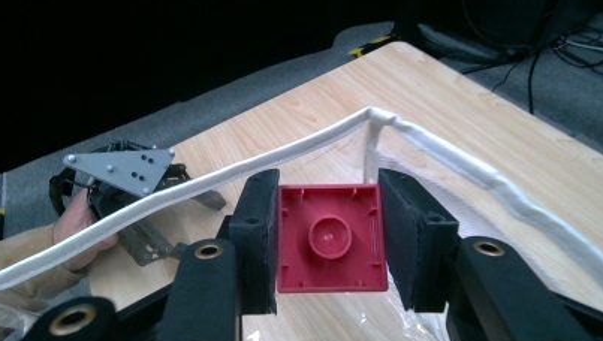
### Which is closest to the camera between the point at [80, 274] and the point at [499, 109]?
point at [80, 274]

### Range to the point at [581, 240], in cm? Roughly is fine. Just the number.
13

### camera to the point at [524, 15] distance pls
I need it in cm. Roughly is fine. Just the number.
135

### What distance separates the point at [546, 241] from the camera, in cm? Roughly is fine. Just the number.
34

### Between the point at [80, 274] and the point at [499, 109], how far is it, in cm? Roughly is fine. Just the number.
58

